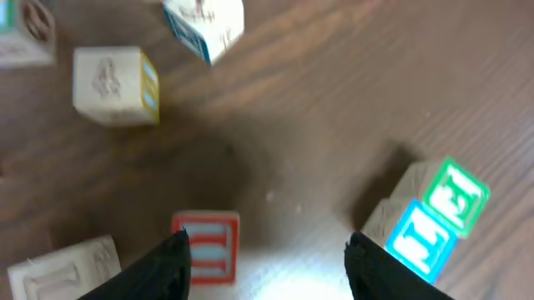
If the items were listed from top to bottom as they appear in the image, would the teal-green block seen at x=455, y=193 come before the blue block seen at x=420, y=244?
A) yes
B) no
A
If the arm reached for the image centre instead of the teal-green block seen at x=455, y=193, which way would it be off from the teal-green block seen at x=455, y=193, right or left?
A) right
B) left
B
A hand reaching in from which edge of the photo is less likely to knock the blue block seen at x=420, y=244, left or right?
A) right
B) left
B
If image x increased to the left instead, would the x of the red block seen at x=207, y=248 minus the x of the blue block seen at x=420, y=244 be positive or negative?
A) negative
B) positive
B
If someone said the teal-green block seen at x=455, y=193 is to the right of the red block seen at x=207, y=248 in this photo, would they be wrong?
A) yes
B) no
B
